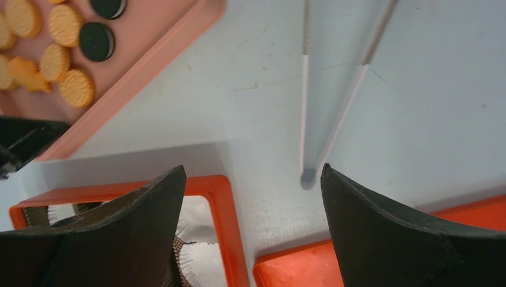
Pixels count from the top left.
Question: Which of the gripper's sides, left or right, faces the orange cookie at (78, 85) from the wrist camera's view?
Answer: Left

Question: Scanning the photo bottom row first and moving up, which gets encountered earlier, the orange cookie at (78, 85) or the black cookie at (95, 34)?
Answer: The orange cookie

